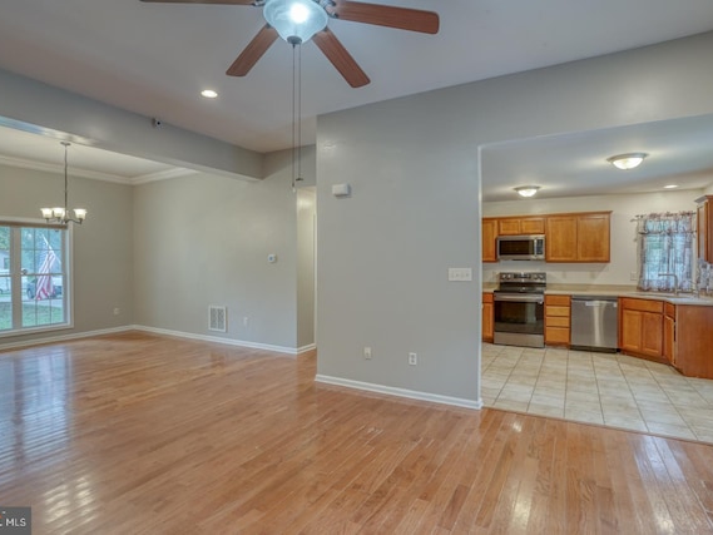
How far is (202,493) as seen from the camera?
7.37 feet

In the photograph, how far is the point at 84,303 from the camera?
22.6ft

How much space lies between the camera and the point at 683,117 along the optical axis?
113 inches

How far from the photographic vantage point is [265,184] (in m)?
5.90

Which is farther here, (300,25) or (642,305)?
(642,305)

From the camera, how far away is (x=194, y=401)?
3.72m

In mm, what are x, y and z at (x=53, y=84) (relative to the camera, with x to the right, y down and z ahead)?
(-2817, -1698, 3477)

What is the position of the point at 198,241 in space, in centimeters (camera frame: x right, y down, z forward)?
(-279, -46, 668)

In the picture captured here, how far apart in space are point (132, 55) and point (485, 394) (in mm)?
4390

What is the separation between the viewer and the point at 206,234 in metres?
6.57

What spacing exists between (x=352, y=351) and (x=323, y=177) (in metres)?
1.96

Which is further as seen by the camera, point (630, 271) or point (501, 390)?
point (630, 271)

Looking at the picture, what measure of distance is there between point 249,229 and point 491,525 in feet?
16.7

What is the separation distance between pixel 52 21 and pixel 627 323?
7.09m

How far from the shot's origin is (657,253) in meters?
5.92

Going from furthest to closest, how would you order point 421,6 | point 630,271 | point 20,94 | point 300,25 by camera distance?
1. point 630,271
2. point 20,94
3. point 421,6
4. point 300,25

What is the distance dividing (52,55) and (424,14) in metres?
2.99

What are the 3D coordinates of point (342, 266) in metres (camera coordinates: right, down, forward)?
(-0.16, -0.01, 4.21)

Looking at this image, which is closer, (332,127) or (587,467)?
(587,467)

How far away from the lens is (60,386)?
4.12 meters

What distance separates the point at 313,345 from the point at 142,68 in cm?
421

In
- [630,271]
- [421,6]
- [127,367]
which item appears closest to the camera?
[421,6]

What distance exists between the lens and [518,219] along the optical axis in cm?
673
